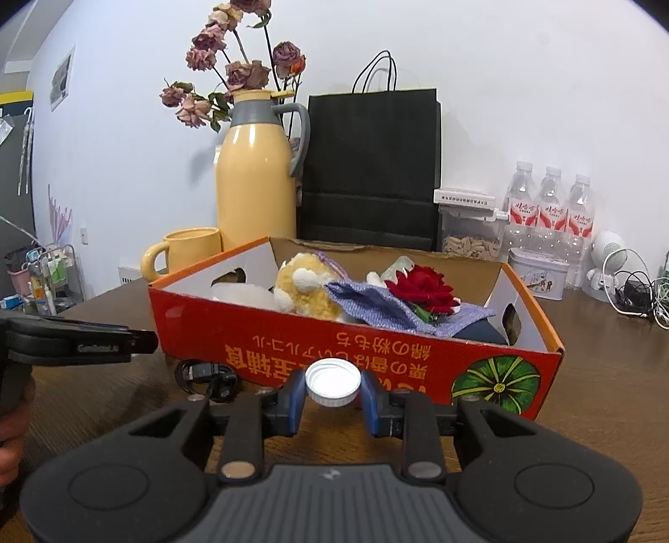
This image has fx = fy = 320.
- Pick the farther one: the point at [291, 122] or the point at [563, 322]. Reply in plain English.
- Looking at the point at [291, 122] and the point at [563, 322], the one further back is the point at [291, 122].
- Farther one, the point at [301, 281] or the point at [426, 264]? Reply in plain English.
- Ranking the point at [301, 281] and the point at [426, 264] by depth, the farther comes out as the point at [426, 264].
- Quick check: how far is the point at [291, 122] from the point at [596, 377]? Reply in plain English.
- The distance separating the point at [291, 122] and the point at [596, 377] is roughly 656 mm.
- Estimate the real-world distance between the point at [563, 322] and the point at [426, 264]. Reply in plain English.
- The direct distance between the point at [563, 322] and the point at [426, 264] works out to 219 mm.
- How far away from the viewer does the point at [126, 170] sit? Reply in plain English.
- The point at [126, 170] appears at a camera distance of 982 mm.
- In terms of depth, which comes first from the camera: the point at [120, 416] or the point at [596, 377]? Reply in plain English.
- Of the two, the point at [120, 416] and the point at [596, 377], the one nearest the camera is the point at [120, 416].
